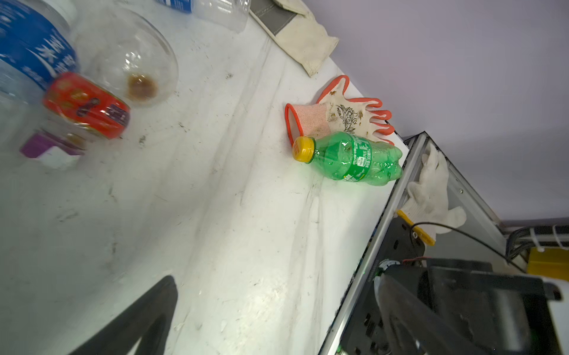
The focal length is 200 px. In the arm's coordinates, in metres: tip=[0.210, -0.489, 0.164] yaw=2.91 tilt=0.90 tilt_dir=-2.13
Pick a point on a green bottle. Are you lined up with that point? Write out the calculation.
Green bottle: pixel (348, 158)
Spot straight below the gripper: (228, 271)
Offset right in the picture ≈ 0.129 m
Offset up in the picture ≈ 0.120 m
Picture right, in the arm's axes = (cos(yaw), sin(yaw)) = (cos(2.91), sin(2.91)) = (-0.973, 0.230)
Picture up, in the arm's axes = (-sin(yaw), cos(yaw)) = (-0.230, -0.973)
Move = offset right × picture right + offset up × picture up = 0.129 × (-0.973, 0.230) + 0.120 × (-0.230, -0.973) = (-0.153, -0.087) m
Goal = tip + move = (0.210, -0.489) + (-0.153, -0.087) = (0.057, -0.576) m
Distance to move = √((-0.153)² + (-0.087)²) = 0.176 m
Lined up (within 0.02 m)? 0.176 ≥ 0.02, so no
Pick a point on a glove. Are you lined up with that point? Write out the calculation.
Glove: pixel (425, 207)
Spot straight below the gripper: (228, 271)
Offset right in the picture ≈ 0.328 m
Offset up in the picture ≈ 0.085 m
Picture right, in the arm's axes = (cos(yaw), sin(yaw)) = (cos(2.91), sin(2.91)) = (-0.973, 0.230)
Picture up, in the arm's axes = (-sin(yaw), cos(yaw)) = (-0.230, -0.973)
Move = offset right × picture right + offset up × picture up = 0.328 × (-0.973, 0.230) + 0.085 × (-0.230, -0.973) = (-0.339, -0.007) m
Goal = tip + move = (0.210, -0.489) + (-0.339, -0.007) = (-0.129, -0.496) m
Distance to move = √((-0.339)² + (-0.007)²) = 0.339 m
Lined up (within 0.02 m)? 0.339 ≥ 0.02, so no
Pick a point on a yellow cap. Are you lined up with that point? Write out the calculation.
Yellow cap: pixel (303, 147)
Spot straight below the gripper: (228, 271)
Offset right in the picture ≈ 0.072 m
Offset up in the picture ≈ 0.130 m
Picture right, in the arm's axes = (cos(yaw), sin(yaw)) = (cos(2.91), sin(2.91)) = (-0.973, 0.230)
Picture up, in the arm's axes = (-sin(yaw), cos(yaw)) = (-0.230, -0.973)
Move = offset right × picture right + offset up × picture up = 0.072 × (-0.973, 0.230) + 0.130 × (-0.230, -0.973) = (-0.100, -0.110) m
Goal = tip + move = (0.210, -0.489) + (-0.100, -0.110) = (0.110, -0.599) m
Distance to move = √((-0.100)² + (-0.110)²) = 0.149 m
Lined up (within 0.02 m)? 0.149 ≥ 0.02, so no
